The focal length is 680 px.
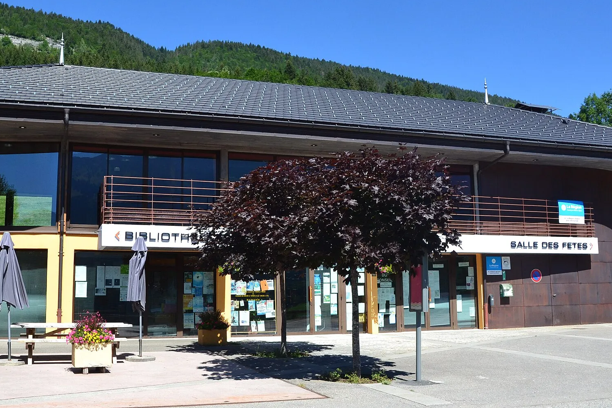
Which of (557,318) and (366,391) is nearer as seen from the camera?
(366,391)

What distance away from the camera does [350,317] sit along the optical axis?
2188 centimetres

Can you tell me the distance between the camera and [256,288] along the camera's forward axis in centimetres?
2029

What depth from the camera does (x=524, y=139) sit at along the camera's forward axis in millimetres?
22483

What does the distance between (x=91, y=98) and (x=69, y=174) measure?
220cm

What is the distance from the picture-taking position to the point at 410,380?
1242cm

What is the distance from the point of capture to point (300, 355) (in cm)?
1542

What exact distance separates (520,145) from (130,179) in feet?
40.9

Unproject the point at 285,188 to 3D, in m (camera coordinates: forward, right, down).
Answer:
(13.36, -0.40, -0.30)

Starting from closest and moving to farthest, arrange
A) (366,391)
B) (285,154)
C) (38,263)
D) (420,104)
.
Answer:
(366,391) → (38,263) → (285,154) → (420,104)

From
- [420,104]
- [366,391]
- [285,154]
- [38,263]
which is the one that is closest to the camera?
[366,391]

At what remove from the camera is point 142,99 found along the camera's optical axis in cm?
1976

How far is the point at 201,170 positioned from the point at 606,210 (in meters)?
15.1

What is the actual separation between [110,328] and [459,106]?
18133 millimetres

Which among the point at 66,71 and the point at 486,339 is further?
the point at 66,71

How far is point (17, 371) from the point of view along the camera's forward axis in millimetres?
13085

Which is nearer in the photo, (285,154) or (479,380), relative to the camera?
(479,380)

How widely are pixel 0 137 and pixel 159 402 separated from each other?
38.5 ft

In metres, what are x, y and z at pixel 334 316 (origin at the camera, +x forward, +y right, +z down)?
(21.25, 0.89, 3.46)

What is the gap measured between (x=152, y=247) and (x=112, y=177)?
2530 mm

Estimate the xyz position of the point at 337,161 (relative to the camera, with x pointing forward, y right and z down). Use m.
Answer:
(12.39, 0.56, -0.78)

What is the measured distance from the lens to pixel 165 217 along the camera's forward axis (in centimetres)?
1929

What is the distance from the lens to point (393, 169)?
12.0 m
